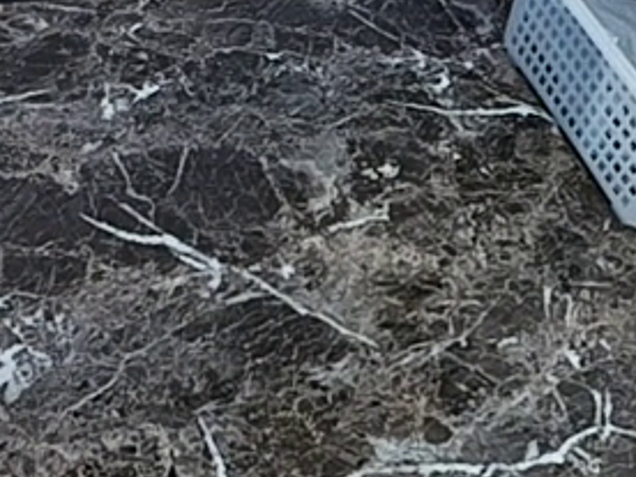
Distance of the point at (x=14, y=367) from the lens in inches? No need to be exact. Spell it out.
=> fourteen inches
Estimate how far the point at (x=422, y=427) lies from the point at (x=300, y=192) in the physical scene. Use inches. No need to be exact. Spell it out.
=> six inches
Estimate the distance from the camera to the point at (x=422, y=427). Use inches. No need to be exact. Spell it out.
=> sixteen inches
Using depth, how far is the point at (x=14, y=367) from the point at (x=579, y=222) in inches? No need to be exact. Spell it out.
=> fifteen inches
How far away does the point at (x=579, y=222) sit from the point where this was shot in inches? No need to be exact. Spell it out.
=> twenty-one inches
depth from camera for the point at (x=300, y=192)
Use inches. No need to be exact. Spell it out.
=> eighteen inches
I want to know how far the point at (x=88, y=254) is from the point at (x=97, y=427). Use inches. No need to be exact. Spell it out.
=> four inches
